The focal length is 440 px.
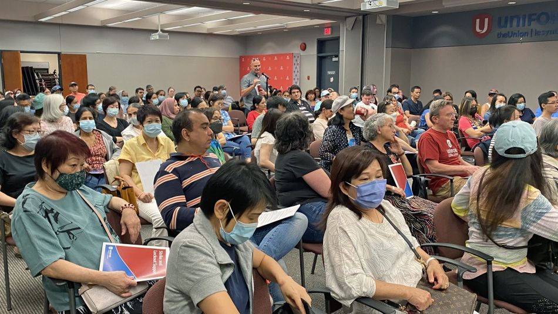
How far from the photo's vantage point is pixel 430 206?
3.21 m

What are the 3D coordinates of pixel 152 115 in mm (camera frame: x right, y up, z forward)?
(-1034, 336, 3596)

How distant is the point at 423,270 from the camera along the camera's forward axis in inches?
80.6

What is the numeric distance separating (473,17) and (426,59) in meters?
1.75

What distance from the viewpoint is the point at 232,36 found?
1902 centimetres

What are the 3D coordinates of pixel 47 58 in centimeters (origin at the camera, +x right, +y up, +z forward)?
(-810, 343, 1540)

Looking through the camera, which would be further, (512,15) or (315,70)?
(315,70)

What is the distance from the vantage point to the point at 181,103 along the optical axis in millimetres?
8211

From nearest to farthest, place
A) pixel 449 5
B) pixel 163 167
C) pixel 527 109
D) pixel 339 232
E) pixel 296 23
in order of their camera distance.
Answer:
1. pixel 339 232
2. pixel 163 167
3. pixel 527 109
4. pixel 449 5
5. pixel 296 23

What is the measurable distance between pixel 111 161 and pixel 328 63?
43.7 ft

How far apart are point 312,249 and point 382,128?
4.32 feet

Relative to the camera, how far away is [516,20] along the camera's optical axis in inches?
432

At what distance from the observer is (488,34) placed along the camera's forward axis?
457 inches

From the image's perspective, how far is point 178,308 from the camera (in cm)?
135

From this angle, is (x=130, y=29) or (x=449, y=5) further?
(x=130, y=29)

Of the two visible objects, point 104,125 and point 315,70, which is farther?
point 315,70

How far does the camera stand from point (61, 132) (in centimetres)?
208

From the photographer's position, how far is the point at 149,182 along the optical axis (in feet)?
10.9

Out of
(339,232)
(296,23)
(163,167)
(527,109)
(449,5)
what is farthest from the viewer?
(296,23)

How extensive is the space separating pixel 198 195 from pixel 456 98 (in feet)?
38.3

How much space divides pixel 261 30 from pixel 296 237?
614 inches

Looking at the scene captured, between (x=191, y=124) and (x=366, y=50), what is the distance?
10.4 meters

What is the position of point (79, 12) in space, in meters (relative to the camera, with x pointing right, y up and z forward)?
(-6.54, 4.74, 14.45)
